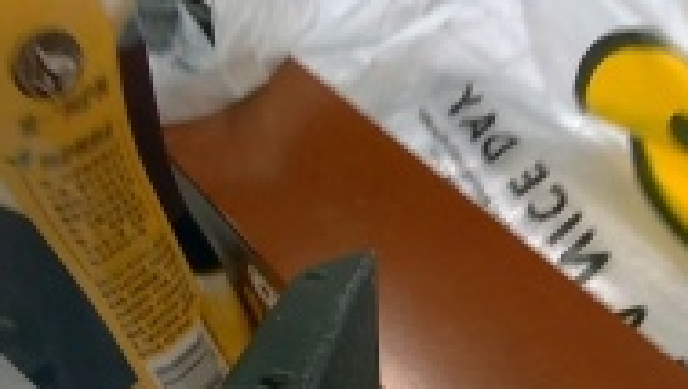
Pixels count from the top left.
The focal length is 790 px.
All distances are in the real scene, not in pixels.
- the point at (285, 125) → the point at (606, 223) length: 10.2 cm.
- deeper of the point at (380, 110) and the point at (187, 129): The point at (380, 110).
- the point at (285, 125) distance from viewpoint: 20.7 cm.
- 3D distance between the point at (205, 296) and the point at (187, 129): 4.7 cm.
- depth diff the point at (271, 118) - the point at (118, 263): 5.0 cm.
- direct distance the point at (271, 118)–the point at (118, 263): 6.5 cm.
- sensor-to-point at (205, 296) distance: 18.5 cm.
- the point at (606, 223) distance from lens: 23.6 cm.
